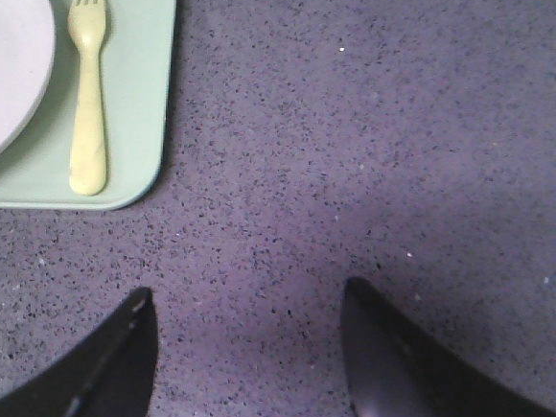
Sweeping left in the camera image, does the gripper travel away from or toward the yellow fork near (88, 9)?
Toward.
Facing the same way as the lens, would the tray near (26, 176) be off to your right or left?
Left.
